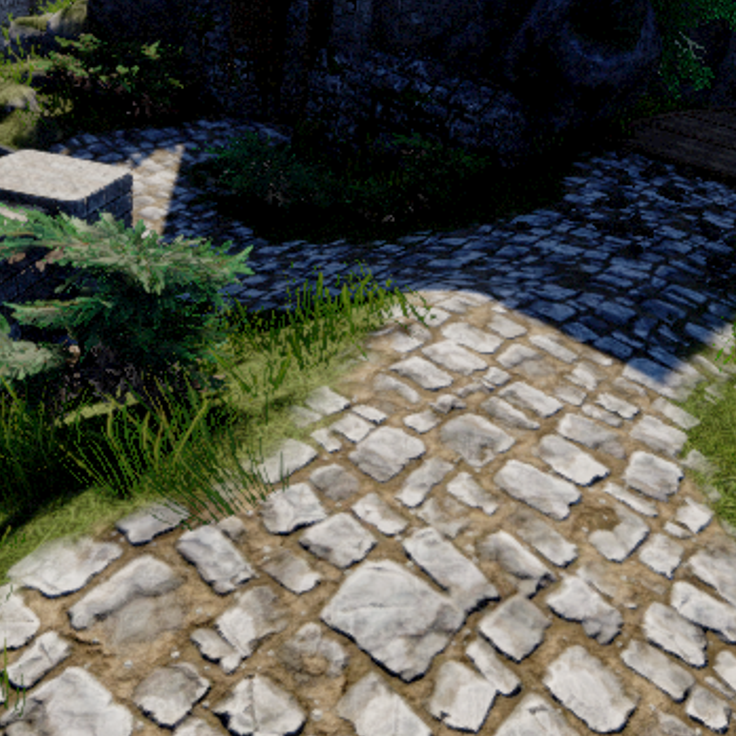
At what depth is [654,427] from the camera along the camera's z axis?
4.05m

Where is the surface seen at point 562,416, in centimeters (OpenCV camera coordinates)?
(121, 30, 404)

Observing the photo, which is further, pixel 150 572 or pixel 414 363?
pixel 414 363

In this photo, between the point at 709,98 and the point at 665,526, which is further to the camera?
the point at 709,98

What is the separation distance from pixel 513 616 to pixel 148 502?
1706mm

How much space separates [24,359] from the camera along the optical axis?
4243mm

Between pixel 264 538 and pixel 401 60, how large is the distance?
35.0 feet

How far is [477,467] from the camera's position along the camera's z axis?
358 cm

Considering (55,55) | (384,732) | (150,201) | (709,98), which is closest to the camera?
(384,732)

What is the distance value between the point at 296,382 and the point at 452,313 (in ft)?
4.57

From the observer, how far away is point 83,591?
2870 mm

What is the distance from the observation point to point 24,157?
21.5ft

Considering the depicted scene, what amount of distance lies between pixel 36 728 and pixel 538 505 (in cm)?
216

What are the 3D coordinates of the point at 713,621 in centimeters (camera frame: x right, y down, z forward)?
(155, 113, 289)

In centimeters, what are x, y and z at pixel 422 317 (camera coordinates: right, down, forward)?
(42, -37, 486)

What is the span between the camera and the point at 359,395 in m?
4.07

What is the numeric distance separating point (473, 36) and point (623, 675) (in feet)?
34.3

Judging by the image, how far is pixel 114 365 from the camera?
4633 mm

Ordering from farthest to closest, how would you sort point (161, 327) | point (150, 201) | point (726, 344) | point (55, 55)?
point (55, 55)
point (150, 201)
point (726, 344)
point (161, 327)

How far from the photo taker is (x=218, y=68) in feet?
47.8

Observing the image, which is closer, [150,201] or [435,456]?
[435,456]

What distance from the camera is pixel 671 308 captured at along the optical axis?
5577 mm

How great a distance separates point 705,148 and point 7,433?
12.6 metres
